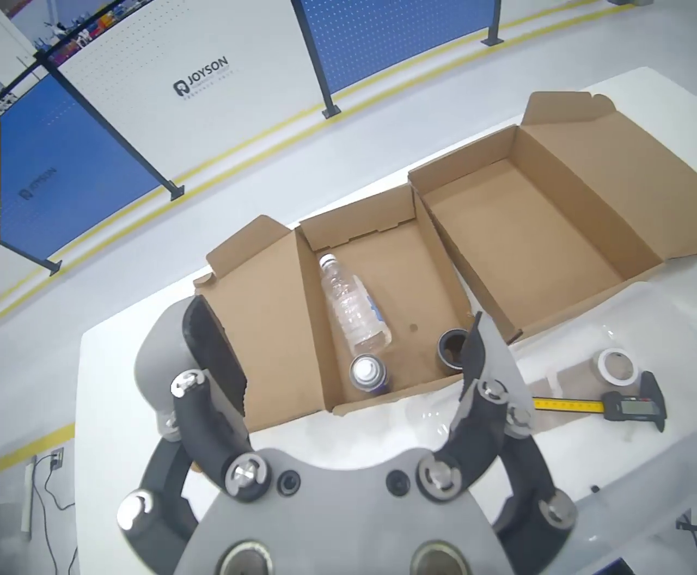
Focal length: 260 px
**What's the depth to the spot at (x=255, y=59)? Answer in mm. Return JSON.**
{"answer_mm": 1697}

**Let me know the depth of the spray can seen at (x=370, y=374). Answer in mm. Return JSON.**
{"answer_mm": 298}

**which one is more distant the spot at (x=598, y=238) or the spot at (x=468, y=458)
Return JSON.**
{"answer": "spot at (x=598, y=238)"}

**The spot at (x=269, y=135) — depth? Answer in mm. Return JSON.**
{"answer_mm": 2167}

